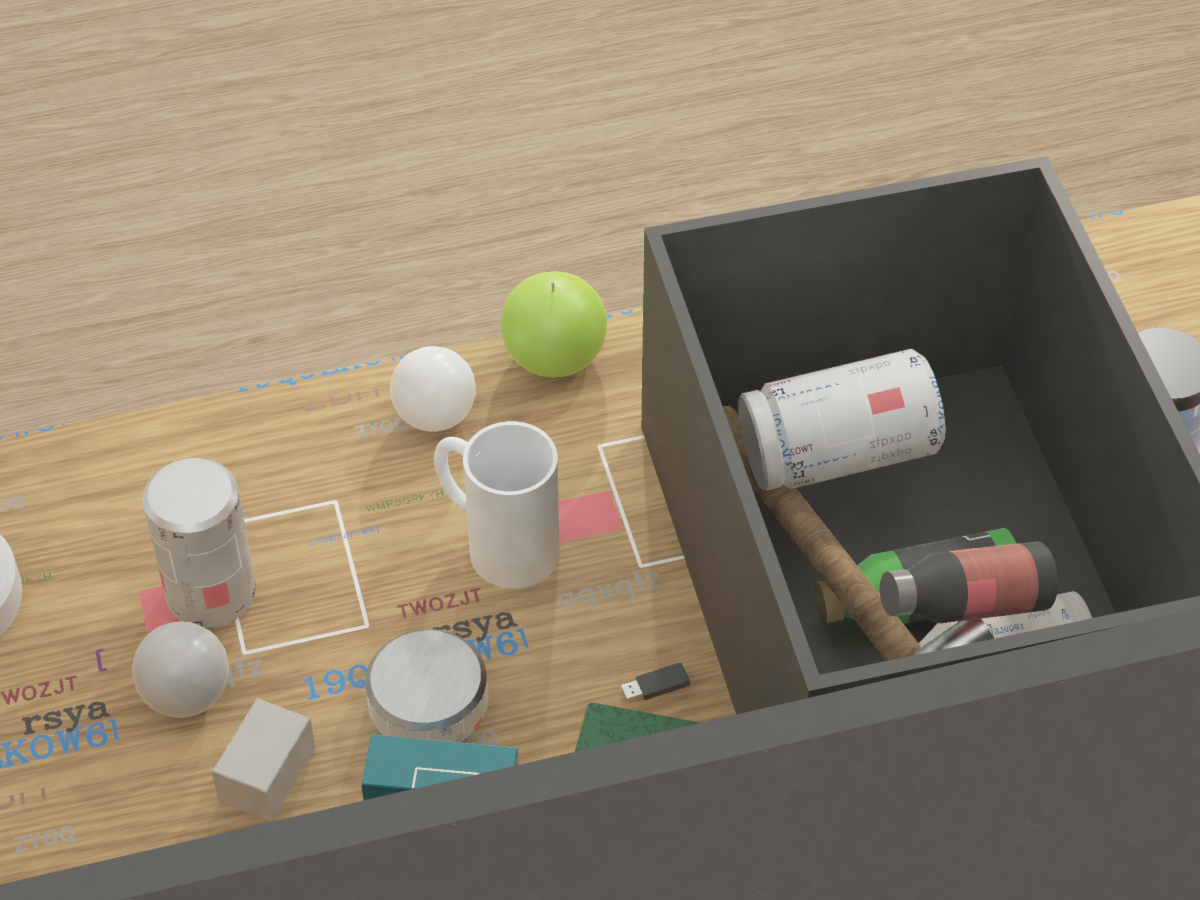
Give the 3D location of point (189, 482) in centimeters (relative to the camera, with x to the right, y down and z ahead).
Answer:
(-28.6, 2.3, 171.7)

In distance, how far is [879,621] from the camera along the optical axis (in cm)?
169.9

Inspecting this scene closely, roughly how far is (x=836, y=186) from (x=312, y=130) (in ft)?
2.142

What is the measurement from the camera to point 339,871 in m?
1.041

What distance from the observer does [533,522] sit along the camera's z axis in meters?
1.754

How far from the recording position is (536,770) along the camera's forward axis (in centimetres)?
105.1

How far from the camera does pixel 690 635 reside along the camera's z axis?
1.782 meters

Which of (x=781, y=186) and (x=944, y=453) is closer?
(x=944, y=453)

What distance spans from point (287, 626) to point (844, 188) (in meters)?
1.393

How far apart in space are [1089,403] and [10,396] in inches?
57.08

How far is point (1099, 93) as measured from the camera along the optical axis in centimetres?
310.4

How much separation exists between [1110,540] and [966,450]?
0.157 m

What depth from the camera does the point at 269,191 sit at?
118.07 inches

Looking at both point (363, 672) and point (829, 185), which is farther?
point (829, 185)

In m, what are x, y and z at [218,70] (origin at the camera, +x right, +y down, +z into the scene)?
(-0.485, -0.482, 3.136)

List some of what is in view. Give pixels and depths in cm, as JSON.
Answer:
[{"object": "bottle", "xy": [973, 584], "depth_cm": 163.6}, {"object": "block", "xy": [264, 760], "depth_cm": 167.0}]

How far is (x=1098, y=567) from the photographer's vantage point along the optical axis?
1808 millimetres

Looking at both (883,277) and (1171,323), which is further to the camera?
(1171,323)
